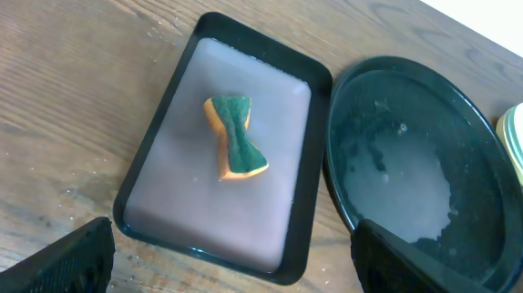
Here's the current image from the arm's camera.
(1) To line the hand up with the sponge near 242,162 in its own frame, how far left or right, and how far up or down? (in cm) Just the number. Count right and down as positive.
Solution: [1, 9]
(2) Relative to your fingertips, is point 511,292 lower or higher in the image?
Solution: Lower
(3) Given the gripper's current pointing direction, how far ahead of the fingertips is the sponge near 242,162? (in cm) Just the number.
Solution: 19
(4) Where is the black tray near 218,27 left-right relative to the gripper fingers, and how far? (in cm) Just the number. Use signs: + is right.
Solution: -2
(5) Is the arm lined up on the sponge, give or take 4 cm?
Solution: No
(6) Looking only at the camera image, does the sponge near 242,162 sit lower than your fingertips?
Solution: No
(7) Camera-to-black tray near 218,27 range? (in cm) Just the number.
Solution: 37
